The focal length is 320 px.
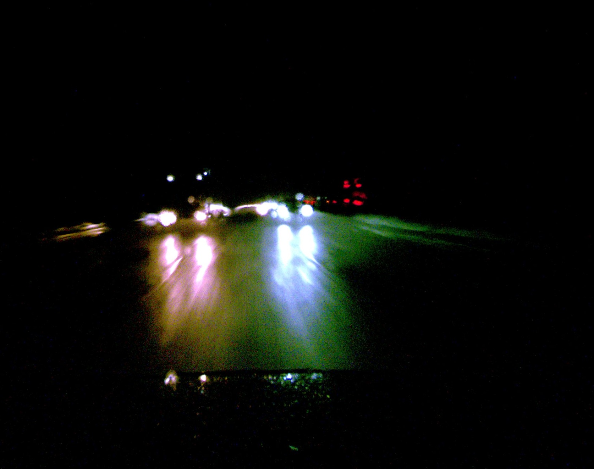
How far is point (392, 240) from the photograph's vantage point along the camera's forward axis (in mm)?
14189

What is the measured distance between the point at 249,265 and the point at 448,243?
6744 millimetres

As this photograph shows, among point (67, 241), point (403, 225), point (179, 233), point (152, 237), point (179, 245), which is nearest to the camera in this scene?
point (67, 241)

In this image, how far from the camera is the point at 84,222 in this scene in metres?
18.6

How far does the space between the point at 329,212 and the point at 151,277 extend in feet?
69.9

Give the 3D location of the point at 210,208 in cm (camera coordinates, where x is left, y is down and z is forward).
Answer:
(620, -182, 2280)

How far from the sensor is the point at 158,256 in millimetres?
10458

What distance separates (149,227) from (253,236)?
9.85 meters

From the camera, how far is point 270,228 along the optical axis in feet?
69.7

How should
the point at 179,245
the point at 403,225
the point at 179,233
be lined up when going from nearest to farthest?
1. the point at 179,245
2. the point at 403,225
3. the point at 179,233

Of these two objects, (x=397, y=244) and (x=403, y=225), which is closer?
(x=397, y=244)

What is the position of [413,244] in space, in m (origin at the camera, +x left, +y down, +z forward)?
(-4.40, 0.34, 13.41)

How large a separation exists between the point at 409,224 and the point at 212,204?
46.5 feet

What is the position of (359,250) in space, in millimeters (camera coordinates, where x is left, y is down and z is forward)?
(-2016, 521, 11194)

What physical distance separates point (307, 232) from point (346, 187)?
4660cm

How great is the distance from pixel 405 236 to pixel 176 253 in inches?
363

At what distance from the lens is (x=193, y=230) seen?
20906 millimetres

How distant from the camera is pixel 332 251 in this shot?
11.0 meters

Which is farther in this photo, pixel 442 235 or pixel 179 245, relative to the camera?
pixel 179 245

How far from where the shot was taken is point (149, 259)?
9.73m

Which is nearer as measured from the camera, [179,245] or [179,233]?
[179,245]

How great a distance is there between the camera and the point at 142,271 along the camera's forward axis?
8011 millimetres

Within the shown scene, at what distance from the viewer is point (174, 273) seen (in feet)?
25.6
